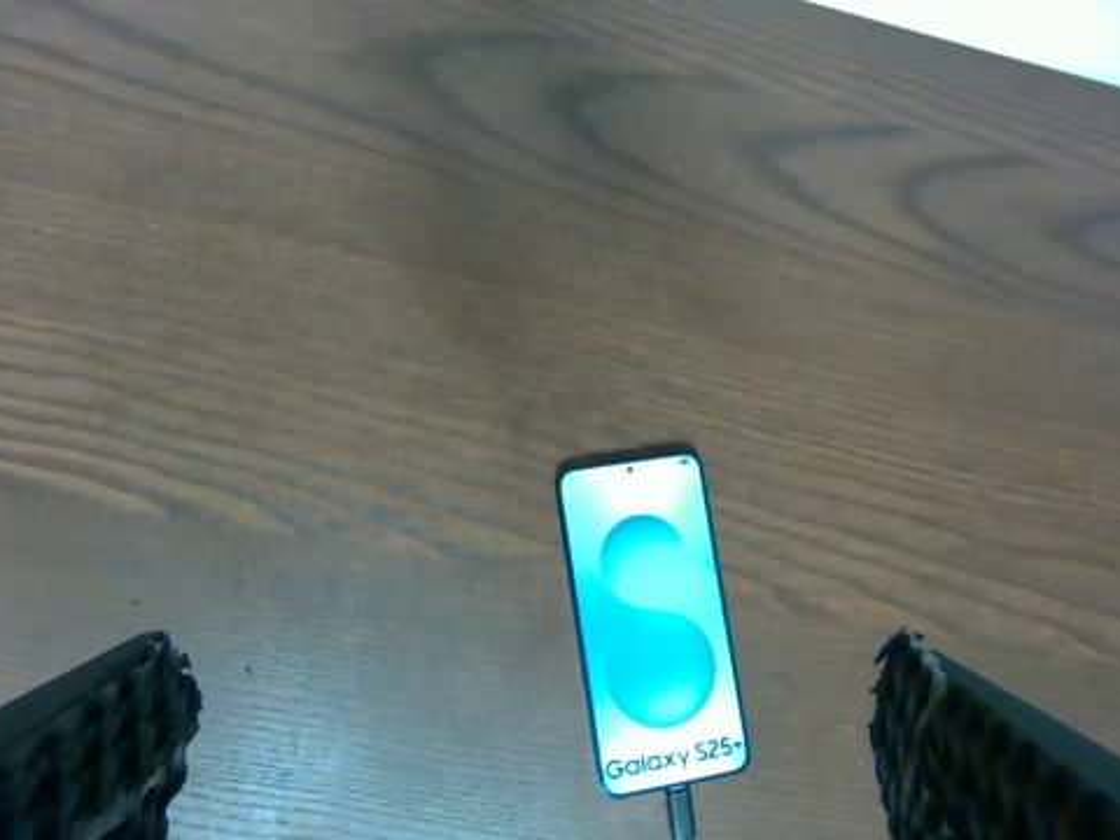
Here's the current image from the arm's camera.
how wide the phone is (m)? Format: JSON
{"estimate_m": 0.07}
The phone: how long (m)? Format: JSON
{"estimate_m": 0.16}
